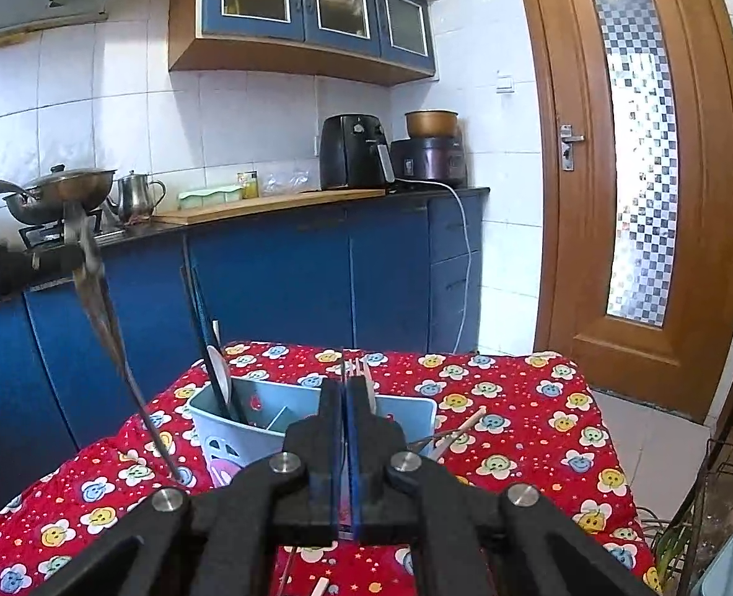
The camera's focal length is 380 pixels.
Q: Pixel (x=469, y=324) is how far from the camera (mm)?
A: roughly 1678 mm
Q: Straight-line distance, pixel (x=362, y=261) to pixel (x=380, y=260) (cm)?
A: roughly 7.6 cm
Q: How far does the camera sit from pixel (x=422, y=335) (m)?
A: roughly 1.439 m
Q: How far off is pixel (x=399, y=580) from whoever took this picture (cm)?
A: roughly 22.2 cm
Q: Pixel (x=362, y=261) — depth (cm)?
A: roughly 113.8 cm
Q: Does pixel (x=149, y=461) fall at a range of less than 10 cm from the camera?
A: no
